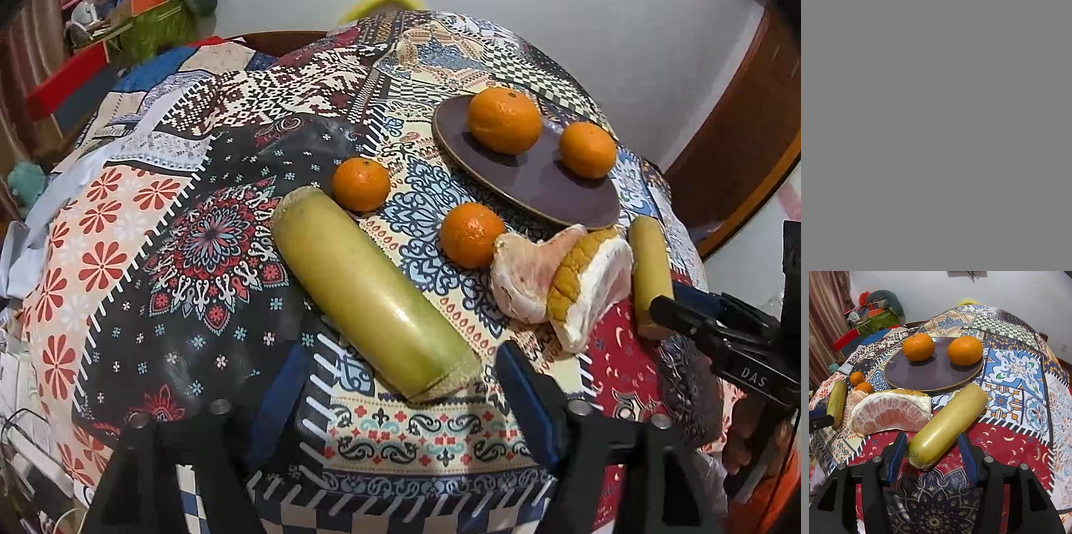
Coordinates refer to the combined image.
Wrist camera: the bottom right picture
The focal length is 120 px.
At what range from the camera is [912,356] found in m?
0.230

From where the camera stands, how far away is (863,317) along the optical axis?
1.123 meters

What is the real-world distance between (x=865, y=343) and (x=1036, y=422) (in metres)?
1.141

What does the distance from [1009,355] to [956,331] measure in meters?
0.213

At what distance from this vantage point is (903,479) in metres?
0.105

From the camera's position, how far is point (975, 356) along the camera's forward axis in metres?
0.191

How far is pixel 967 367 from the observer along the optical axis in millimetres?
212

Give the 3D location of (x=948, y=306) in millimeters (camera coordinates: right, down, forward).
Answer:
(115, -1117, 1144)

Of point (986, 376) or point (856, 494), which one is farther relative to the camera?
point (986, 376)

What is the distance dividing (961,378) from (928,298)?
1.530 m

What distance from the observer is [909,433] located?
5.78 inches

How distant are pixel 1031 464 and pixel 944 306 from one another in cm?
159.5

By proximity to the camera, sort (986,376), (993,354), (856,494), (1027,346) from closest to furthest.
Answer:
(856,494)
(986,376)
(993,354)
(1027,346)

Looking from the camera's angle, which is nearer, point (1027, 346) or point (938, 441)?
point (938, 441)

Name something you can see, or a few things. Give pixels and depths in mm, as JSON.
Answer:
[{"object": "oranges", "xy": [918, 347], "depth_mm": 219}, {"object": "table", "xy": [1016, 392], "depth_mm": 159}, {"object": "purple plate", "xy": [933, 376], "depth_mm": 215}]

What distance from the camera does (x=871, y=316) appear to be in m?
1.069

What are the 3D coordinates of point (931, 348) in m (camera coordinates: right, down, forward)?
(-0.016, -0.109, 0.233)

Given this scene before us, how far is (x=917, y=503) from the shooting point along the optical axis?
0.086m
